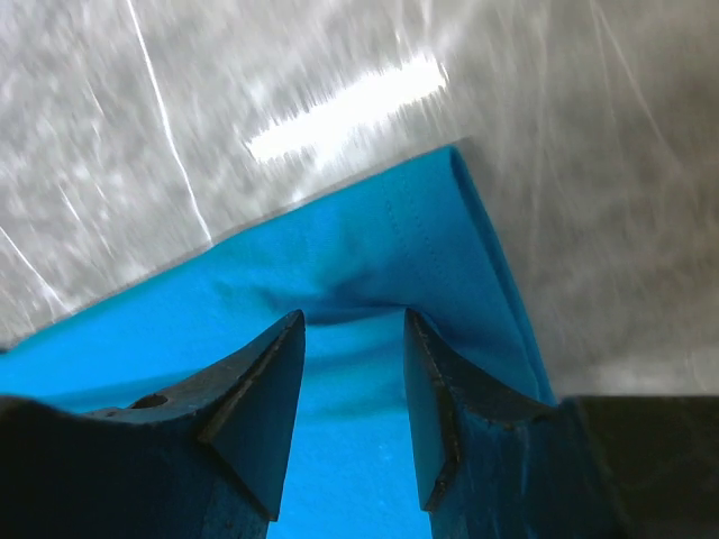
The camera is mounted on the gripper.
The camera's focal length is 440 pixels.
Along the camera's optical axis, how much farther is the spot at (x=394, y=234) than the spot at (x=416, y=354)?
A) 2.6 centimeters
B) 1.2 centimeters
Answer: A)
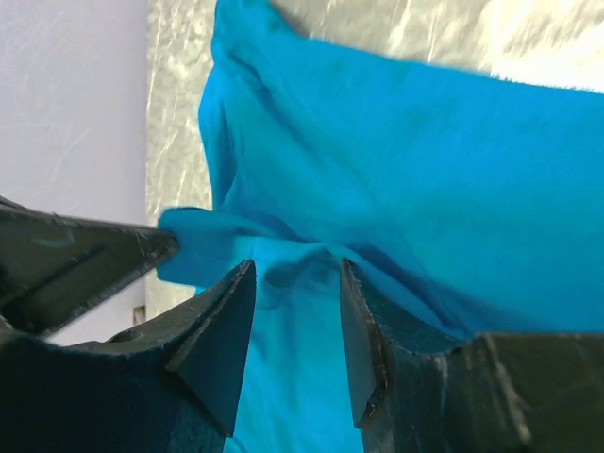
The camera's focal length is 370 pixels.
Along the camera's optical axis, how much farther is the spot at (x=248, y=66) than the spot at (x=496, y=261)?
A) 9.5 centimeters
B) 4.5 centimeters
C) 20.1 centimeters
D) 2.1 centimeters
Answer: A)
